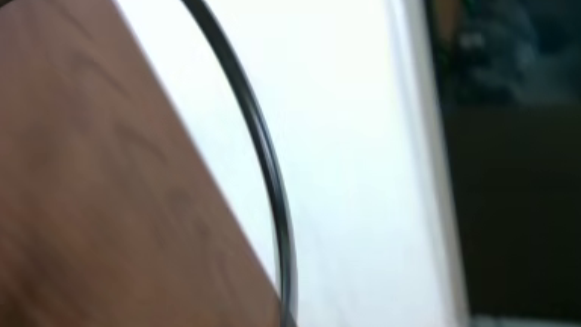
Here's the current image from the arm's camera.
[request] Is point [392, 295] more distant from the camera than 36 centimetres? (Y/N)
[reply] Y
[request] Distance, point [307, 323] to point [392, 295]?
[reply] 25.5 centimetres
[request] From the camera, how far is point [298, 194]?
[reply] 80.1 centimetres
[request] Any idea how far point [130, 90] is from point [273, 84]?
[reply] 19.1 centimetres
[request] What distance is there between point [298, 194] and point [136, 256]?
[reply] 26.1 centimetres
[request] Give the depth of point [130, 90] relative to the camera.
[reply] 68.8 centimetres
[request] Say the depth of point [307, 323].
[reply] 108.1 centimetres
